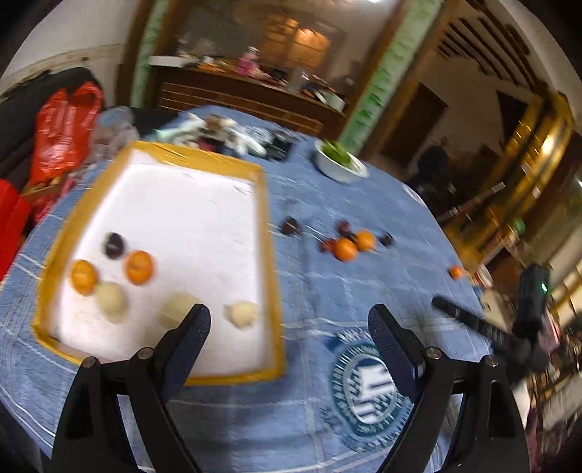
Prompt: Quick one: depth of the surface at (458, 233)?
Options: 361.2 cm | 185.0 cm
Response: 185.0 cm

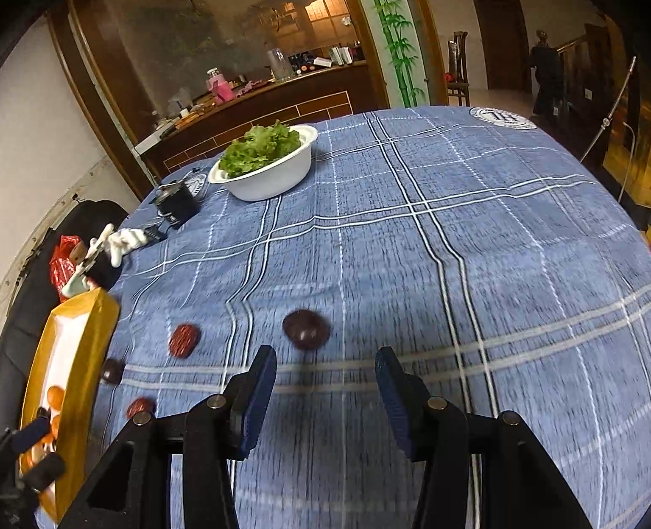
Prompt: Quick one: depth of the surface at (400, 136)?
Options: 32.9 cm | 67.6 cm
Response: 32.9 cm

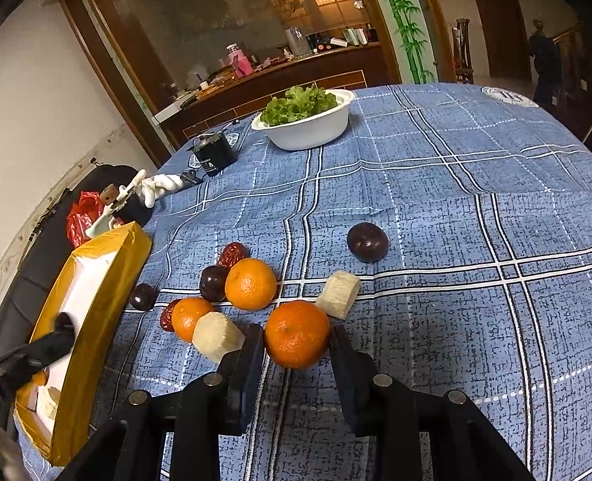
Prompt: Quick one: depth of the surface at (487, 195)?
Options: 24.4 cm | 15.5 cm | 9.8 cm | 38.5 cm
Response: 15.5 cm

